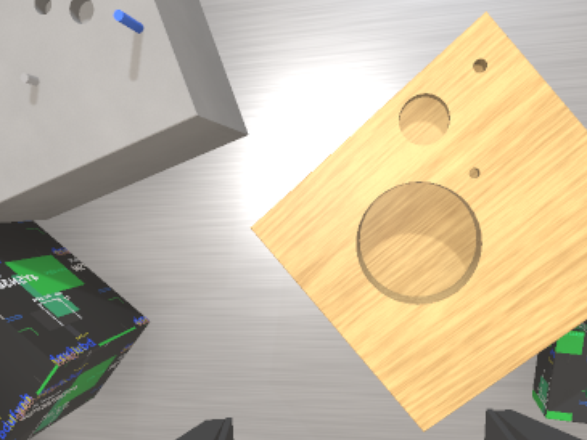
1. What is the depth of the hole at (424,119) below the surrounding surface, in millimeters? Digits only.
7
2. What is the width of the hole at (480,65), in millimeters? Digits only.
6
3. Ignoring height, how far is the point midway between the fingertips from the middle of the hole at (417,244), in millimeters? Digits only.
37
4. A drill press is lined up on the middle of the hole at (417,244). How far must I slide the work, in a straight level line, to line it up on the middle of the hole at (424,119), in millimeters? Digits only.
53
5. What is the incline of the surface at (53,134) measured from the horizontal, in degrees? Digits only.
0
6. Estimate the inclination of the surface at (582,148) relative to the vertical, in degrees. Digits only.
90
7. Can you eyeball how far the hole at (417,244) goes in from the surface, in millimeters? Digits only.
17
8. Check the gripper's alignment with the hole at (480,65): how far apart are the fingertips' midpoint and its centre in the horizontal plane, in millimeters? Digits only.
114
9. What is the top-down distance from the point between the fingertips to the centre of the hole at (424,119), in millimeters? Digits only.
88
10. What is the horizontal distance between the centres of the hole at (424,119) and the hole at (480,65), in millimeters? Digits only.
30
